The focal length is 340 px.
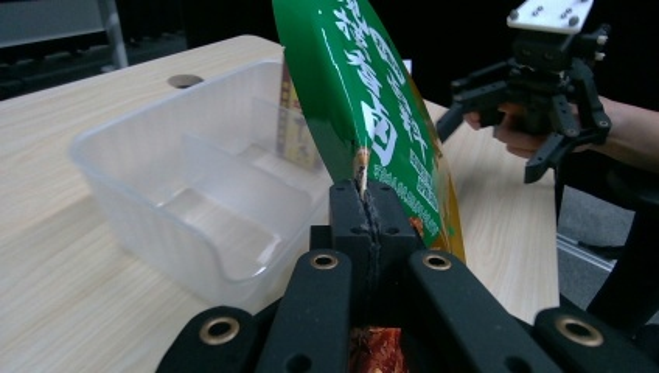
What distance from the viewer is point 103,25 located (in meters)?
1.596

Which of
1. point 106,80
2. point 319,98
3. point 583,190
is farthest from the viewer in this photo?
point 583,190

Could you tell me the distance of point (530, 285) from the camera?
31.6 cm

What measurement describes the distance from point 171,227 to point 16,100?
35.2cm

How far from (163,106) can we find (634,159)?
485 millimetres

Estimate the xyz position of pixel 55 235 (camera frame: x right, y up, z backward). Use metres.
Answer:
(-0.214, -0.038, -0.261)

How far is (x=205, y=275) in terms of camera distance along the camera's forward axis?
0.209m

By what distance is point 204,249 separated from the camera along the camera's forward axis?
0.185 meters

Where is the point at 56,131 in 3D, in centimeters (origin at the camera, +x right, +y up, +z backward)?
(-28.9, 5.9, -35.4)

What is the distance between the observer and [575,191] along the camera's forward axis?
165.7cm

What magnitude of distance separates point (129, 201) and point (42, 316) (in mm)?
105

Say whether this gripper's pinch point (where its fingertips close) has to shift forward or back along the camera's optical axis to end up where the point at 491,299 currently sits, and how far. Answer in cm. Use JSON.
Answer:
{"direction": "back", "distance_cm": 5.4}

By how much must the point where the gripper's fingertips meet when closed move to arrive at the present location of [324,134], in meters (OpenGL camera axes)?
(-0.012, 0.029, -0.023)

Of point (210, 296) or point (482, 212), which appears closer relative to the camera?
point (210, 296)

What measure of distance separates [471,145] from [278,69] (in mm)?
303

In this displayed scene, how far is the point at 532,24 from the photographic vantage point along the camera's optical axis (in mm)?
272

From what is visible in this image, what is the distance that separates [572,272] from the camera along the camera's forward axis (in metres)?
1.230

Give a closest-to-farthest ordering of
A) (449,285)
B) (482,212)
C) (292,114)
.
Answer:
(449,285) → (292,114) → (482,212)

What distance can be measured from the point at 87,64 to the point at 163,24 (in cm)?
58.1

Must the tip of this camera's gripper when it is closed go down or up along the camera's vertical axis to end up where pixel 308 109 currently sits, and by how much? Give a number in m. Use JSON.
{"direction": "up", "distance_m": 0.039}

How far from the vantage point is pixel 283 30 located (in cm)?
13.0

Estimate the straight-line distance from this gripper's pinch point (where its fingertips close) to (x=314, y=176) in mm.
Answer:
260

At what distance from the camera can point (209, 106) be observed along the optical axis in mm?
308

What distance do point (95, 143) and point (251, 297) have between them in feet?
0.479

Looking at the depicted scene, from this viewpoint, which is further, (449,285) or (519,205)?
(519,205)

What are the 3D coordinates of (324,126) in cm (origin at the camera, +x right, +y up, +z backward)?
(-0.2, 2.4, -13.4)

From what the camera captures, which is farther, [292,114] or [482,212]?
[482,212]
